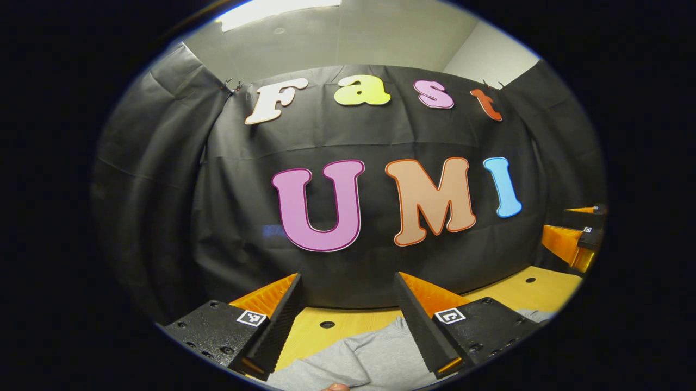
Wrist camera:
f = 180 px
Which one is deeper in the image, point [461, 264] or point [446, 141]?
1: point [446, 141]
2: point [461, 264]
1
How far back from the lens is point [408, 145]?
1: 58.6 cm
2: 29.0 cm
1
Does point [219, 185] sit beyond the 87 cm mark from the camera?
1: No
2: Yes
1
Depth of point [316, 175] from the viewer?
1: 14.4 cm
2: 7.1 cm
3: 29.1 cm
4: 58.8 cm
4
Camera-to-point [356, 98] range?
1: 64.8 cm
2: 16.8 cm
3: 8.5 cm
4: 33.0 cm
1
How far back from the lens is point [370, 92]?
1: 64.9 cm
2: 29.8 cm
1
Can you measure point [316, 175] to point [219, 185]?
1: 41.6 cm
2: 87.7 cm
1
